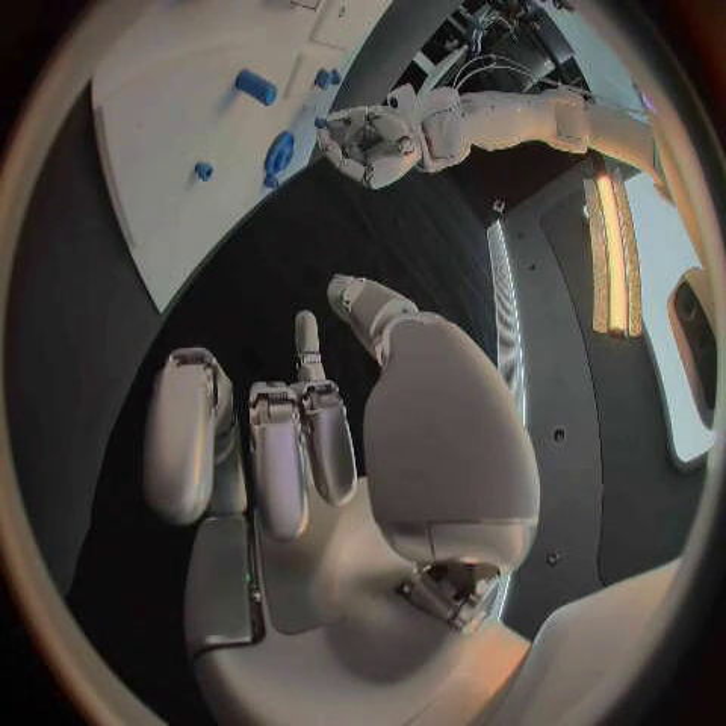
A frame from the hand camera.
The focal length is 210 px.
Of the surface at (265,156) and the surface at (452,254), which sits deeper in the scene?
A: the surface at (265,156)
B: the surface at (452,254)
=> B
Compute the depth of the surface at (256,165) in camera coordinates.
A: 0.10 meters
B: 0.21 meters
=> B
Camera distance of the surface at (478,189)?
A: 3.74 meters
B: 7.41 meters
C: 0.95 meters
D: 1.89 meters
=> D
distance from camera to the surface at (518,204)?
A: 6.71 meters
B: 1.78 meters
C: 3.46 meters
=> B
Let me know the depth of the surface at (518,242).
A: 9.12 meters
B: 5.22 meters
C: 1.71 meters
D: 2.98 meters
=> C
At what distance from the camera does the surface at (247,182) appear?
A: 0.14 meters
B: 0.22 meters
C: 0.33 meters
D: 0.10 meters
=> B
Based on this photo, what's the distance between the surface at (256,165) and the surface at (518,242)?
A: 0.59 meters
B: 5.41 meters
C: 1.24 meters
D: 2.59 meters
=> D
